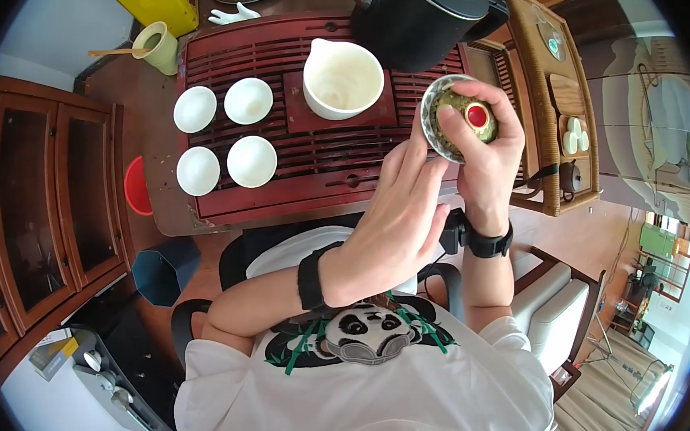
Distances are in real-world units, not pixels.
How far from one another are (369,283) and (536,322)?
1252 millimetres

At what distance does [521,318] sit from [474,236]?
104.4 centimetres

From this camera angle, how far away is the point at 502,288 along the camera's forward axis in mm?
278

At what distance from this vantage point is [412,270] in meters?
0.201

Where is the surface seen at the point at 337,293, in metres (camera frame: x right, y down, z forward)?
(-0.006, 0.065, 0.202)

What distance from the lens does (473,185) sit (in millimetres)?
197

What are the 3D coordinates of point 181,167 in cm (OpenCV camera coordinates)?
(-18.1, -5.4, 22.8)

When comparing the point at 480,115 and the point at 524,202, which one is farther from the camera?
the point at 524,202

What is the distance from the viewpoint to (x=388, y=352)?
22.3 cm

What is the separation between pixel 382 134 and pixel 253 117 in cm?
16.3

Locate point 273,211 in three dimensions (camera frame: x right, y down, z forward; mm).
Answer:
(-90, -5, 307)

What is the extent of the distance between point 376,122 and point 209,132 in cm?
21.4

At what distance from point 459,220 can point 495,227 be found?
0.158 feet

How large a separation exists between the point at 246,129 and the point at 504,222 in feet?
1.015

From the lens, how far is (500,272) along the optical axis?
264 millimetres

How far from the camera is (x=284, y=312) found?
9.54 inches

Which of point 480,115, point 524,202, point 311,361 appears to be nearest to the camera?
point 480,115

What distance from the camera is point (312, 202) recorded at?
30.6 centimetres

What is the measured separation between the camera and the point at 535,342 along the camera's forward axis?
85.5 centimetres

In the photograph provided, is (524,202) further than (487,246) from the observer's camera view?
Yes

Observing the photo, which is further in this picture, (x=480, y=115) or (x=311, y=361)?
(x=311, y=361)

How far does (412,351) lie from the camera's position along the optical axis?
21.6 cm

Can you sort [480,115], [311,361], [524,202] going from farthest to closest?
1. [524,202]
2. [311,361]
3. [480,115]
